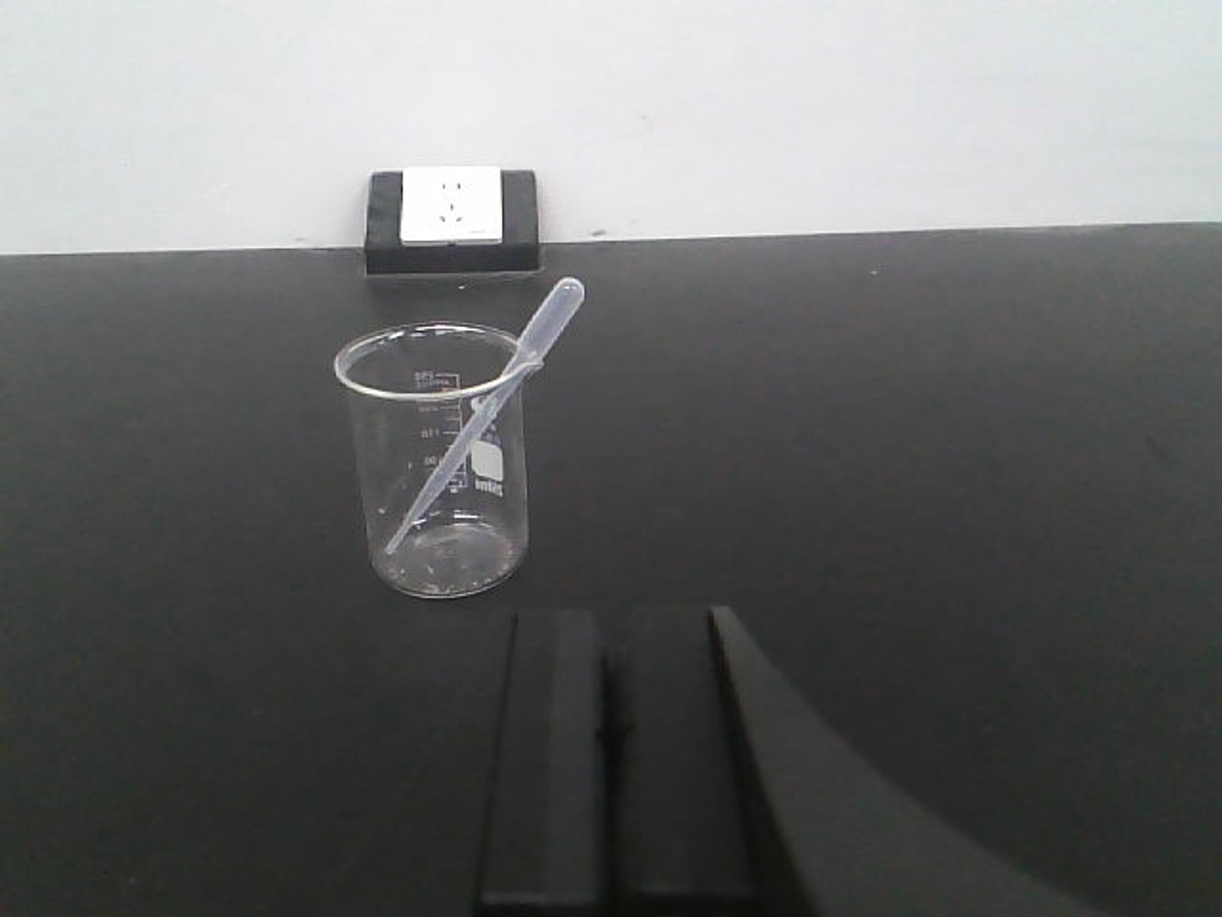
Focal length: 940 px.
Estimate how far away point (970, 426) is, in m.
0.534
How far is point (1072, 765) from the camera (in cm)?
31.4
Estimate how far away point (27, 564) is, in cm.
42.9
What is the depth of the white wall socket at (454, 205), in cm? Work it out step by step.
True size ≈ 8.5 cm
Edges: (403, 205), (501, 205)
Size in the image = 501 − 403 = 98 px
Distance from the camera = focal length × true size ÷ size in the image = 940 × 8.5 ÷ 98 = 81.5 cm
